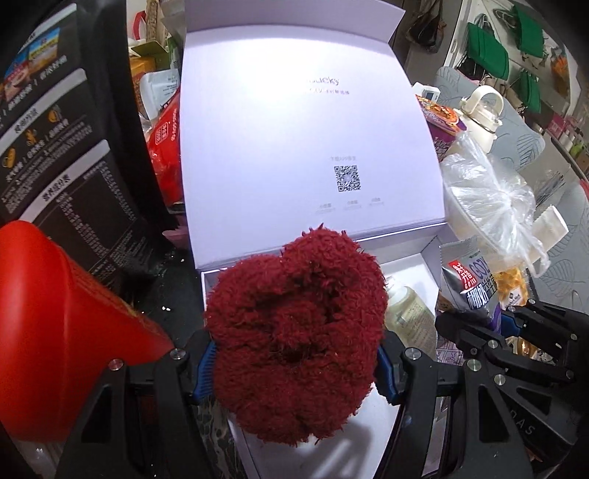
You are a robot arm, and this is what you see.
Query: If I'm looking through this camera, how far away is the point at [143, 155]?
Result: Looking through the camera, the point at [143, 155] is about 116 millimetres away.
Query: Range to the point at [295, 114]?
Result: Looking through the camera, the point at [295, 114] is about 143 millimetres away.
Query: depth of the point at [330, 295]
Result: From where the picture was taken, the point at [330, 295] is about 85 millimetres away.
